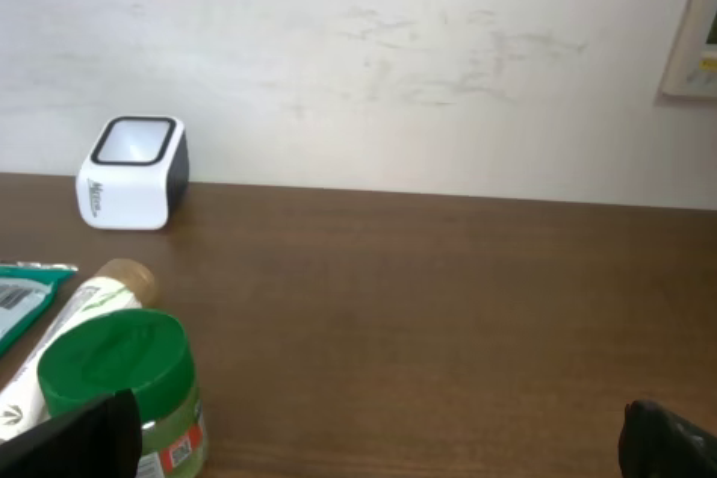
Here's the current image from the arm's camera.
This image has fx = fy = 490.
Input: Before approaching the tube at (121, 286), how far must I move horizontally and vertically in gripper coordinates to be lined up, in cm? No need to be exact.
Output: The alignment correction needed for the tube at (121, 286) in the gripper frame is 18 centimetres to the left and 10 centimetres down.
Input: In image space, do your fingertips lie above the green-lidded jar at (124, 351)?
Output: No.
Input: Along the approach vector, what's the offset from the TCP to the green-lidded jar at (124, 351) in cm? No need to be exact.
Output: The green-lidded jar at (124, 351) is 12 centimetres ahead.
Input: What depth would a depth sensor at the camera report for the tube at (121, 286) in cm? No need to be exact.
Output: It's about 35 centimetres away.
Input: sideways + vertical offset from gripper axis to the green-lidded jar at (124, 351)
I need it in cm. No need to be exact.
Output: The in-plane displacement from the gripper axis to the green-lidded jar at (124, 351) amounts to 12 centimetres to the left and 7 centimetres down.
